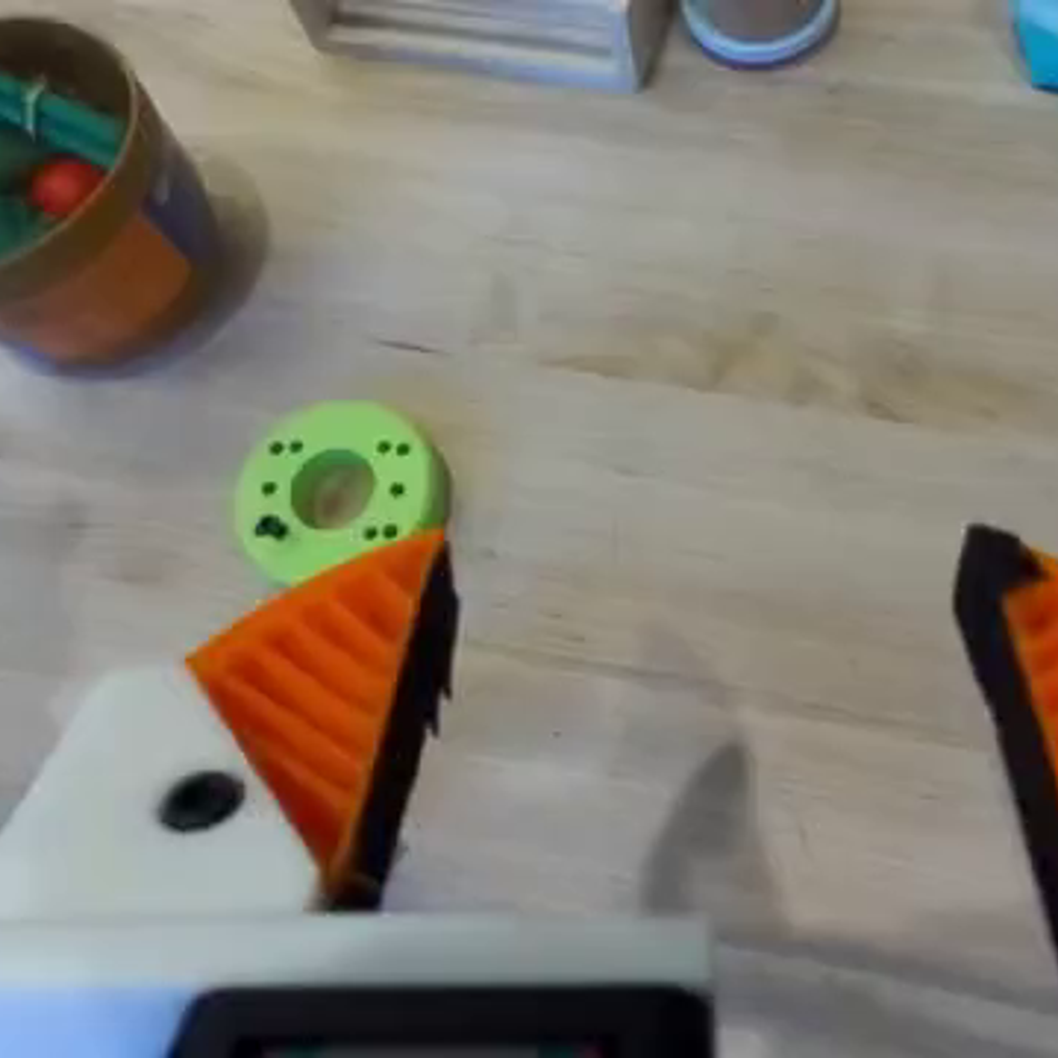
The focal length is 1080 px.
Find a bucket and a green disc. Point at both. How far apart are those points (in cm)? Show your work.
Bucket: pixel (86, 298), depth ≈ 45.9 cm
Green disc: pixel (342, 486), depth ≈ 48.4 cm
Offset in the image plane ≈ 12.9 cm
Depth offset = 48.4 - 45.9 = 2.5 cm
Straight-line distance = √(offset in the image plane² + depth offset²) = √(12.9² + 2.5²) = 13.1 cm
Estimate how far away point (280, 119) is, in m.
0.56
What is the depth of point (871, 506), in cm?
46.3
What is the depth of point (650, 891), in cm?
41.5
